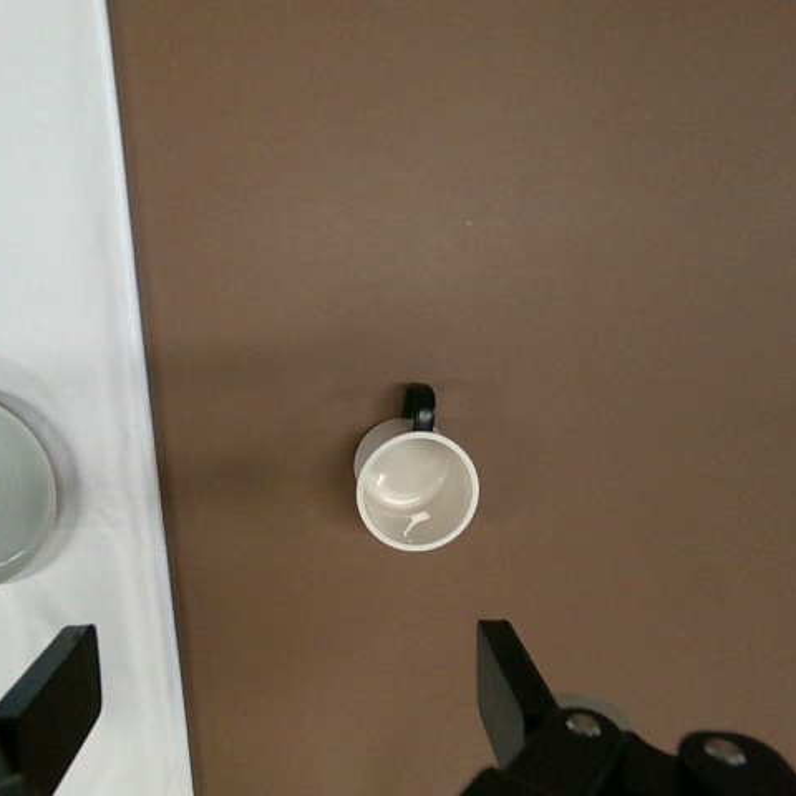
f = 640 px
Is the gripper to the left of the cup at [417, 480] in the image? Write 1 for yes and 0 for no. 1
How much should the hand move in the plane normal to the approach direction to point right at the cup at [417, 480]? right by 92 mm and down by 60 mm
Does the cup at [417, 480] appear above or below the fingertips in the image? above
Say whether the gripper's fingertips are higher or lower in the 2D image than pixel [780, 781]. higher
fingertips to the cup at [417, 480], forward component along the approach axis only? roughly 410 mm
